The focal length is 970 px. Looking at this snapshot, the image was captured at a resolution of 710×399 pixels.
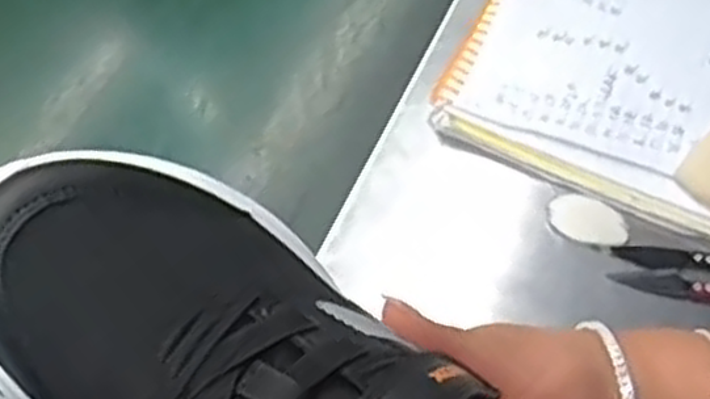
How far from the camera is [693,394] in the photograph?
35.8cm

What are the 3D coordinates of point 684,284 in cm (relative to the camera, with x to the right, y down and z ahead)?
(15.0, 3.8, 44.2)

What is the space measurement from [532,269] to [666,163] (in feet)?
0.27

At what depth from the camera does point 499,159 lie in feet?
1.58

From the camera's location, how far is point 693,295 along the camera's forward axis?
0.44m

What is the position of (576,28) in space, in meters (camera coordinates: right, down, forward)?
(0.119, -0.092, 0.516)

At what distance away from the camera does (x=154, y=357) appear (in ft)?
0.83

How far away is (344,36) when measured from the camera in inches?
22.69

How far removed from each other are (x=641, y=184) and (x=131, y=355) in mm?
288

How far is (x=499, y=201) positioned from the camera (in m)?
0.48

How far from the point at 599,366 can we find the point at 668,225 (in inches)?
5.05

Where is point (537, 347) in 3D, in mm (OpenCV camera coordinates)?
(64, 52, 343)

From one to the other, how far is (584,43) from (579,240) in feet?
0.38

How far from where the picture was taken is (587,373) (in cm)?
34.7

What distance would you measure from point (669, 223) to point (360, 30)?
22.1 centimetres

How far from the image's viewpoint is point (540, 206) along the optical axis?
18.42 inches

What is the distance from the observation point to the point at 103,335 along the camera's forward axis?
0.25 meters

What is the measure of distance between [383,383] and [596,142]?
0.875 feet
